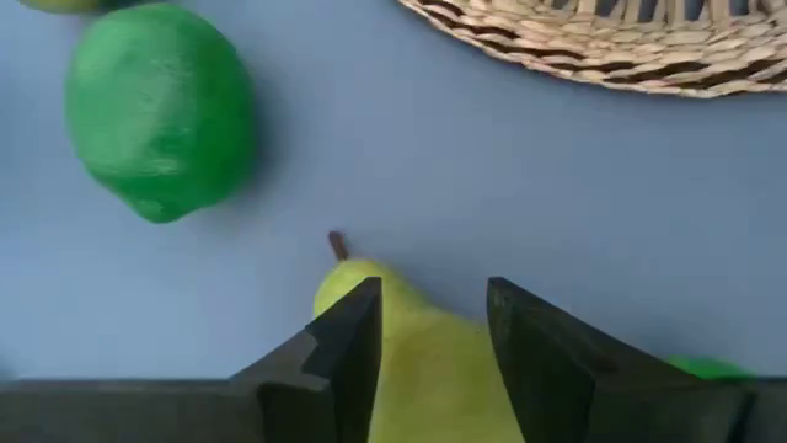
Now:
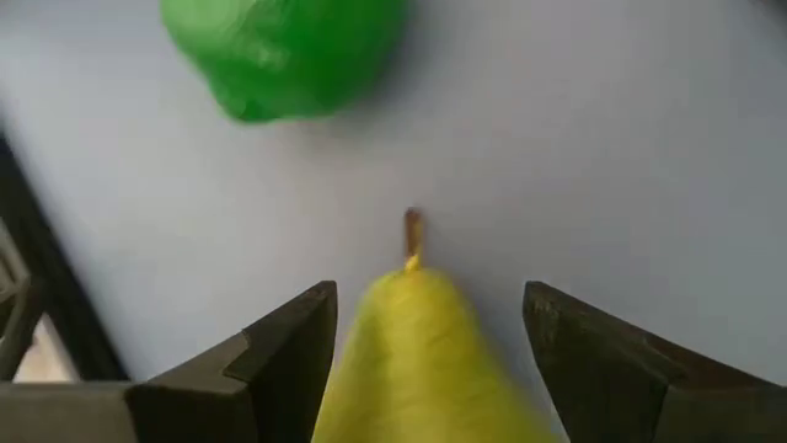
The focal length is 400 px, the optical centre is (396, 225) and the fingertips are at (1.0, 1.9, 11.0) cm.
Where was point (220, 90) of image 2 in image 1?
[136, 203]
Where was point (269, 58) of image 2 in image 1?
[169, 168]
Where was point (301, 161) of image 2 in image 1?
[212, 239]
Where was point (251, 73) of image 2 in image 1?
[157, 183]
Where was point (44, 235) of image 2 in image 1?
out of view
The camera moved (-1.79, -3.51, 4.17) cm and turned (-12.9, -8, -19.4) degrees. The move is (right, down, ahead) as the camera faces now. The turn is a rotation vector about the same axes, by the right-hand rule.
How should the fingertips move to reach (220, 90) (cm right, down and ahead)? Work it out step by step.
Match in image 1: (136, 203)
Lens distortion: small
Corrected for the turn = (136, 203) rotated by (12.9, 8, 19.4) degrees = (232, 40)
Disparity in y = 40 - 90 = -50 px
Pixels from centre = 40 - 225 = -185 px
Depth = (focal length × move down - pixels from centre × move ahead) / disparity = (400 × (-3.51) - (-185) × 4.17) / (-50) = (-1404 - (-771.45)) / (-50) = -632.55 / (-50) = 12.7 cm
Right of the camera = (x - centre x) × depth / focal length = (220 - 396) × 12.7 / 400 = -5.6 cm
Down from the camera = (y - centre y) × depth / focal length = (90 - 225) × 12.7 / 400 = -4.3 cm
From the fingertips = (right, down, depth) - fingertips = (-5.6, -4.3, 12.7) - (1.0, 1.9, 11.0) = (-6.6, -6.2, 1.7) cm
Between the fingers? no
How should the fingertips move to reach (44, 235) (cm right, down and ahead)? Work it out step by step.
Match in image 1: out of view, so can't triangulate
Estimated depth ≈ 19.3 cm
Right of the camera ≈ -17.3 cm
Down from the camera ≈ 0.5 cm
From the fingertips = (right, down, depth) - fingertips = (-17.3, 0.5, 19.3) - (1.0, 1.9, 11.0) = (-18.3, -1.4, 8.3) cm
Between the fingers? no
